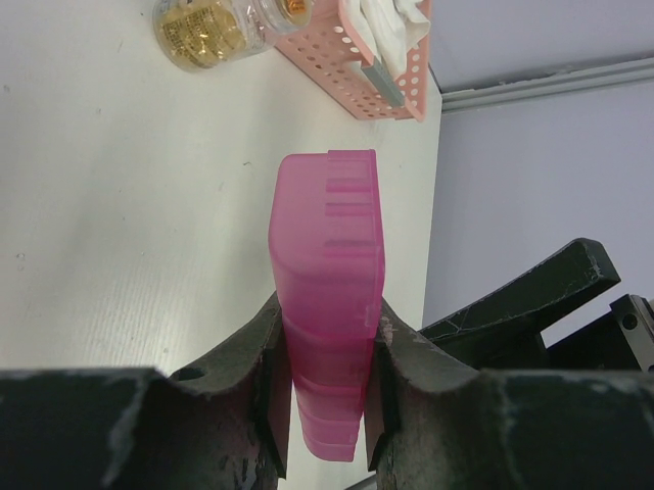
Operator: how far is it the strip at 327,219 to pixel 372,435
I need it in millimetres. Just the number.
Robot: 56
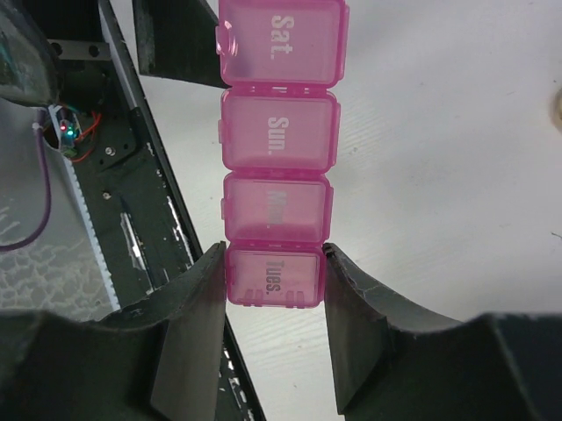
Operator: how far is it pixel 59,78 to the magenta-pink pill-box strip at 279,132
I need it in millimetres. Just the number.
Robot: 64
